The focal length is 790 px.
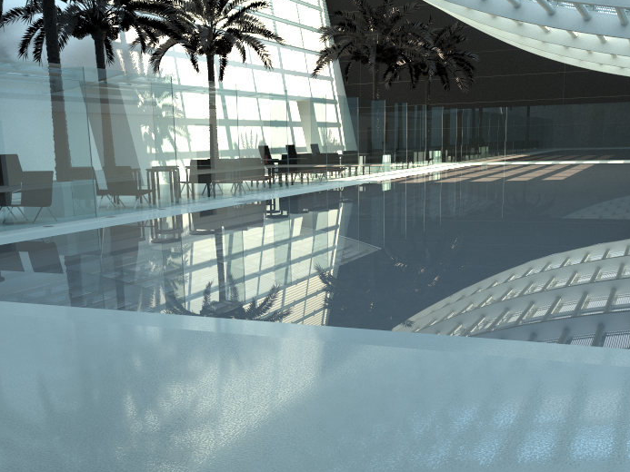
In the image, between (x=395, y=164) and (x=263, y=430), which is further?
(x=395, y=164)

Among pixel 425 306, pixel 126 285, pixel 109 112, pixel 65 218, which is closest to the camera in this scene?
pixel 425 306

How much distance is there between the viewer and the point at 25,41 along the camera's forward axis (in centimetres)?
2212

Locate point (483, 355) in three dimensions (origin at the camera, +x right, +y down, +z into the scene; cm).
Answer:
(101, 71, 472)

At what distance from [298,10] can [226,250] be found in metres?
33.1

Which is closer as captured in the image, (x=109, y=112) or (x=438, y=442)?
(x=438, y=442)

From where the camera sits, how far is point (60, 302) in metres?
6.86

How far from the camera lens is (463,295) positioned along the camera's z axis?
22.4ft

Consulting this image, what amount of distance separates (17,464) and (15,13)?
20200 mm

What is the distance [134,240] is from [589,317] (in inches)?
282

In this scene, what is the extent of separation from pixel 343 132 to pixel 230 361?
72.3 feet

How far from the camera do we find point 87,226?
13.5 meters

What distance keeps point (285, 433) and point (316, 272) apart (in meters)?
4.76

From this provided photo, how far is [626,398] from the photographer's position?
387 cm

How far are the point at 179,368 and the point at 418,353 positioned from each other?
1.44m

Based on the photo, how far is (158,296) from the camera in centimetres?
707

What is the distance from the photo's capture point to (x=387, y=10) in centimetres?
3194

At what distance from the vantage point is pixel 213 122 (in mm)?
18695

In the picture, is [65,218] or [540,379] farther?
[65,218]

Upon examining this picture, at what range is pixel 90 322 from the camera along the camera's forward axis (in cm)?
582

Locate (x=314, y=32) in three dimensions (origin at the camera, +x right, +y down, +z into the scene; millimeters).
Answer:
(-79, -10311, 42678)

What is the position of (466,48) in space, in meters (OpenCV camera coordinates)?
(7.70, -9.39, 42.49)

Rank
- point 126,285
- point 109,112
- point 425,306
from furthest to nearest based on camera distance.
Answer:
1. point 109,112
2. point 126,285
3. point 425,306
